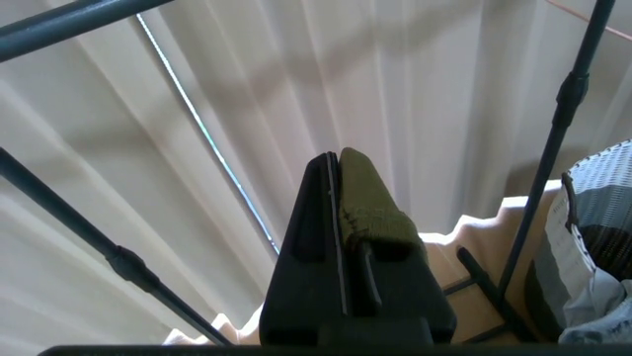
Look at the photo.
What's the camera depth reading for pixel column 195, row 129? Use meters. Tell me briefly.
Somewhere near 0.628 meters.
depth check: pixel column 623, row 289 beyond pixel column 495, row 152? Yes or no?
no
Could you estimate how far pixel column 191, row 231 is from the camera? Use meters. Tell me briefly.
Approximately 0.836 meters.
i need the depth for pixel column 267, row 232
Use meters. Tell me briefly.
Maybe 0.897 meters.
Pixel column 470, row 273 vs pixel column 62, row 304, which is nearer the lens? Tell me briefly.
Going with pixel column 62, row 304.
